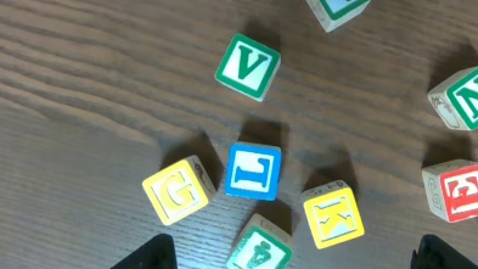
### Between the yellow-faced cube located at (x=180, y=189) and the green-faced cube located at (x=466, y=99), which would min() with key set to pixel x return, the green-faced cube located at (x=466, y=99) or the yellow-faced cube located at (x=180, y=189)?
the yellow-faced cube

### After a left-right flip of the image, is the yellow-faced cube located at (x=180, y=189) to the left or right of the green-faced cube located at (x=466, y=99)?
right

